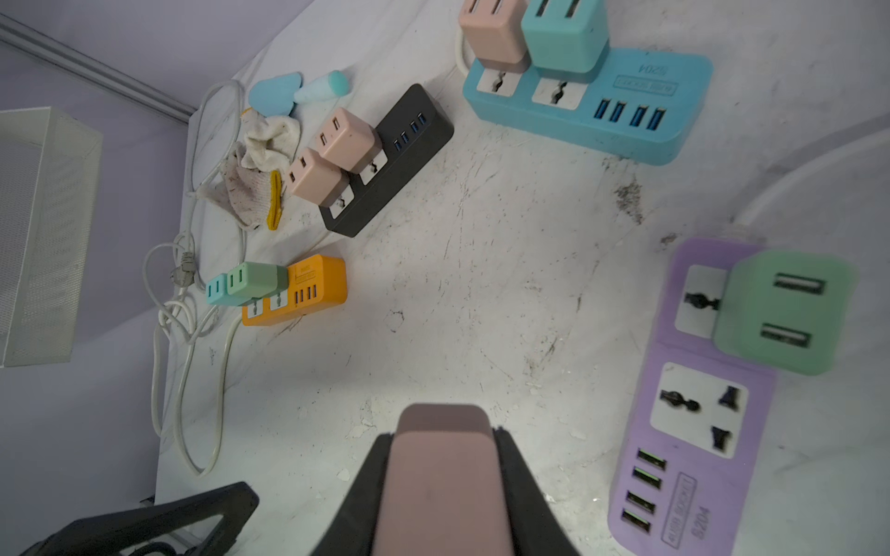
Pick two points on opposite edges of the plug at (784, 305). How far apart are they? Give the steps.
Real size ≈ 3.9 cm
Edge pixels: (769, 364), (799, 252)
Size in the image = √((799 - 769)² + (364 - 252)²) = 116 px
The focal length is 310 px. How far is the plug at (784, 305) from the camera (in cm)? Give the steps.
Distance = focal length × real size / size in the image = 310 × 3.9 / 116 = 10.4 cm
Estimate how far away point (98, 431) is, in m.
0.534
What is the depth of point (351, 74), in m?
0.389
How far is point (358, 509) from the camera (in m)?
0.067
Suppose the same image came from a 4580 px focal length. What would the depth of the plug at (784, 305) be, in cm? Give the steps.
Distance = focal length × real size / size in the image = 4580 × 3.9 / 116 = 154.0 cm
